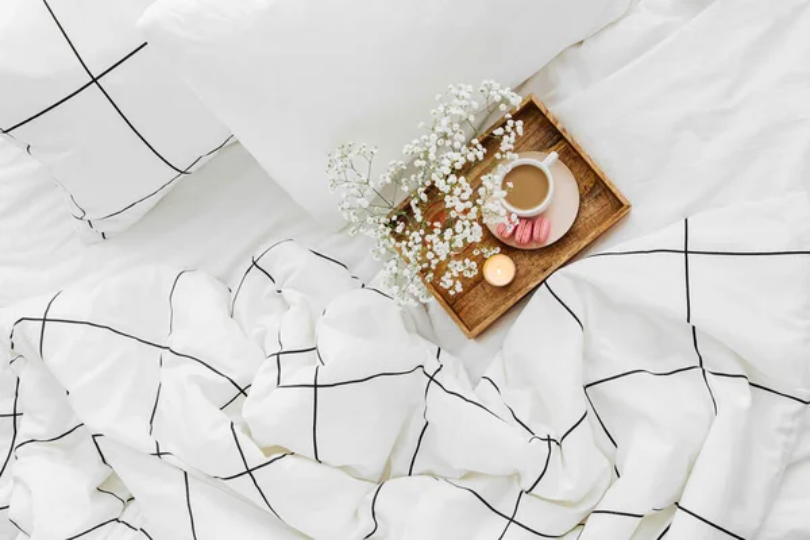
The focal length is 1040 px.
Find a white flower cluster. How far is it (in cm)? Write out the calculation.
Pixel: (429, 184)
Endpoints: (384, 278), (492, 81)
Apparent span = √((492 - 384)² + (278 - 81)²) = 225 px
Physical span ≈ 35.0 cm
Distance from the camera = focal length × physical span / apparent span = 1040 × 35.0 / 225 = 161.8 cm
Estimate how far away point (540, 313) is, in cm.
159.6
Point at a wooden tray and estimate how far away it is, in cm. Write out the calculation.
Pixel: (548, 257)
Endpoints: (467, 335), (575, 141)
Apparent span = √((575 - 467)² + (335 - 141)²) = 222 px
Physical span ≈ 35.6 cm
Distance from the camera = focal length × physical span / apparent span = 1040 × 35.6 / 222 = 166.8 cm
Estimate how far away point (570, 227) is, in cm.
165.5
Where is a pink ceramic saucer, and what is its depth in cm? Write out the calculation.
Pixel: (556, 208)
Endpoints: (531, 249), (570, 169)
Apparent span = √((570 - 531)² + (249 - 169)²) = 89 px
Physical span ≈ 14.2 cm
Distance from the camera = focal length × physical span / apparent span = 1040 × 14.2 / 89 = 165.9 cm
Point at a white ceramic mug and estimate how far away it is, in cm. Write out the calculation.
Pixel: (548, 177)
Endpoints: (520, 216), (552, 151)
Apparent span = √((552 - 520)² + (216 - 151)²) = 72 px
Physical span ≈ 11.4 cm
Distance from the camera = focal length × physical span / apparent span = 1040 × 11.4 / 72 = 164.7 cm
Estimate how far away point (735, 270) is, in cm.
150.9
